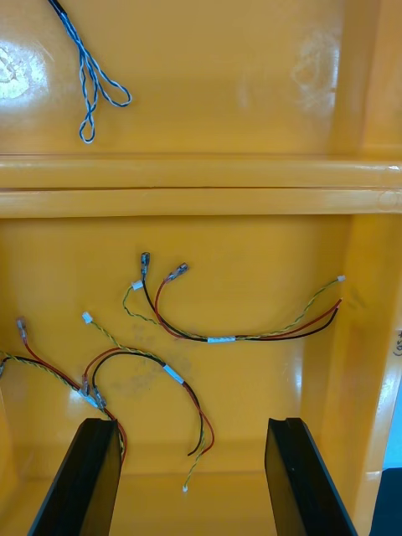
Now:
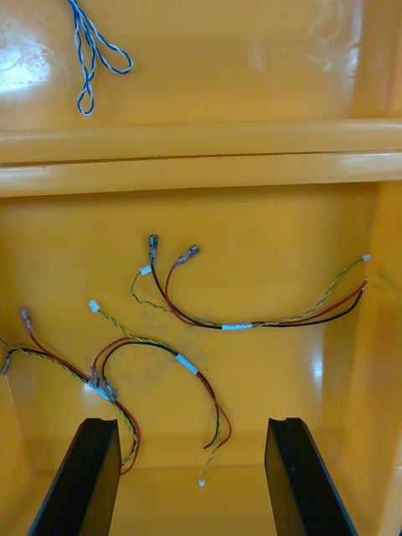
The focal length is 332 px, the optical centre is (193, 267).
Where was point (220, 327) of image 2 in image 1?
[206, 340]
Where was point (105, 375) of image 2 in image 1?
[96, 383]
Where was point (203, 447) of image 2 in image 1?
[186, 454]
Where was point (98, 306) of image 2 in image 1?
[91, 318]
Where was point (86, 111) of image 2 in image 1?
[87, 139]
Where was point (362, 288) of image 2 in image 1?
[337, 306]
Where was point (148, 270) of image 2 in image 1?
[140, 285]
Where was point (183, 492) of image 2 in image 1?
[167, 497]
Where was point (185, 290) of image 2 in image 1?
[174, 304]
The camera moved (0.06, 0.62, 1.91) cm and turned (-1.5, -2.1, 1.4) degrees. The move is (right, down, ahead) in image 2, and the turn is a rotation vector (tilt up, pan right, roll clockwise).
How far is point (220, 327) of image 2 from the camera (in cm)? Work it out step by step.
Match in image 1: (206, 340)
Lens distortion: small
Corrected for the turn = (206, 340) rotated by (1.5, 2.1, -1.4) degrees = (220, 331)
Parallax in y = 331 - 327 = 4 px, too small to triangulate
Depth by eye ~ 26.8 cm
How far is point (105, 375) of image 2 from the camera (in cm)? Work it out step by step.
Match in image 1: (96, 383)
Lens distortion: small
Corrected for the turn = (96, 383) rotated by (1.5, 2.1, -1.4) degrees = (113, 374)
Parallax in x = 113 - 105 = 8 px, too small to triangulate
Depth by eye ~ 28.2 cm
